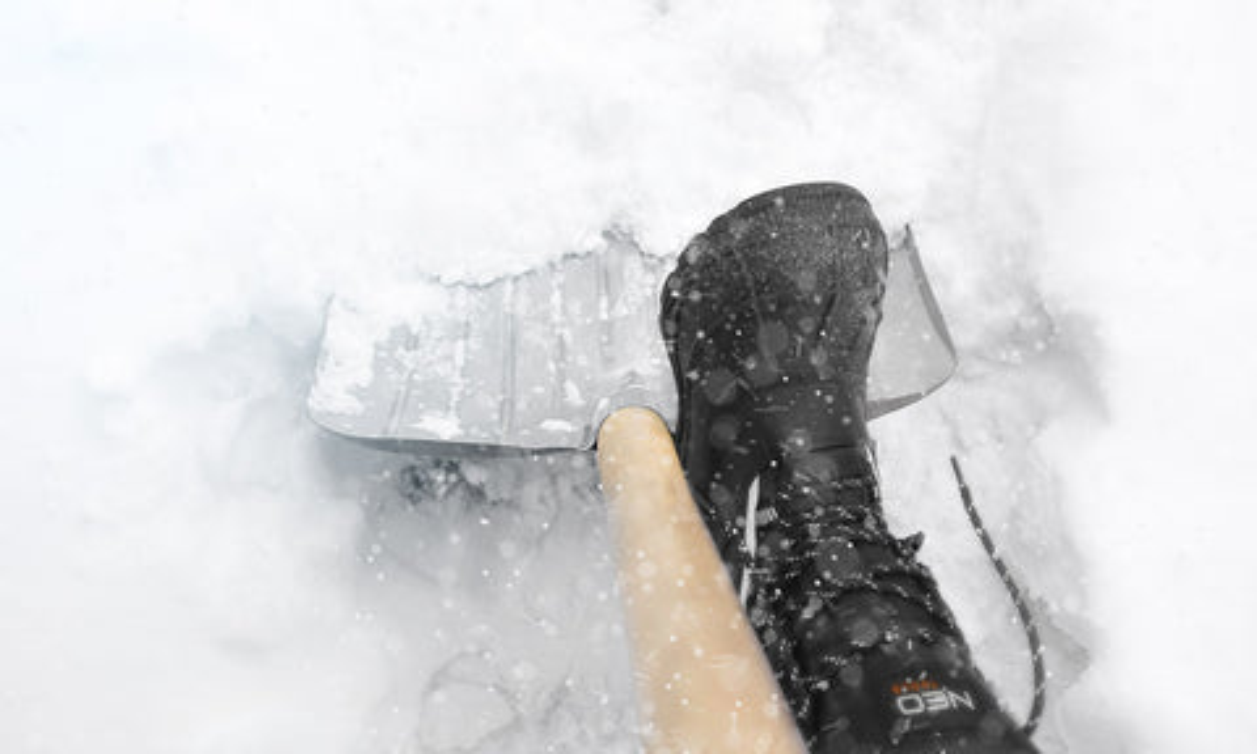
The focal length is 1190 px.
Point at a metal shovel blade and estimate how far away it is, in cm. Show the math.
Position in the image: (556, 352)
Edges: (315, 378), (944, 325)
Span in pixels = √((944 − 315)² + (378 − 325)²) = 631 px
True span ≈ 37.0 cm
Distance = focal length × true span ÷ span in pixels = 1190 × 37.0 ÷ 631 = 69.8 cm
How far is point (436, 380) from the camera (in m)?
0.69
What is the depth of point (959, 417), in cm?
73.4
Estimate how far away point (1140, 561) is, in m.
0.66
